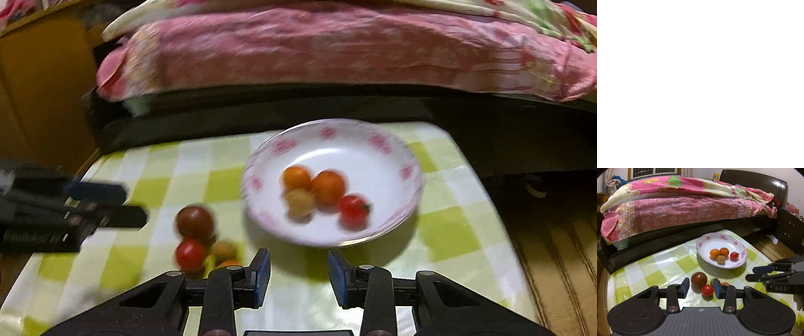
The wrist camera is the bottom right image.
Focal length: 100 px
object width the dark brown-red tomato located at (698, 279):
3.9 centimetres
